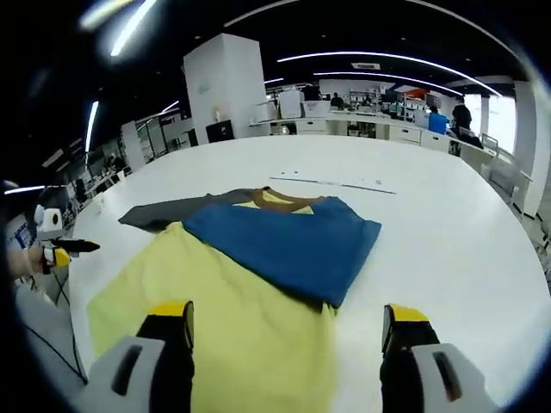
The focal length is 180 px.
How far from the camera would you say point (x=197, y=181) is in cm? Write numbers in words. fifty-one centimetres
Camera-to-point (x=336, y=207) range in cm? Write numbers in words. twenty-seven centimetres
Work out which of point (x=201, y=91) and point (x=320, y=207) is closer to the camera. point (x=320, y=207)
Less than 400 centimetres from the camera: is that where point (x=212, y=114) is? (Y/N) Y
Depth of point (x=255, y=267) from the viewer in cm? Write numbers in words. twenty centimetres
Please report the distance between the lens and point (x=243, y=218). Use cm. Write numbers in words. twenty-nine centimetres
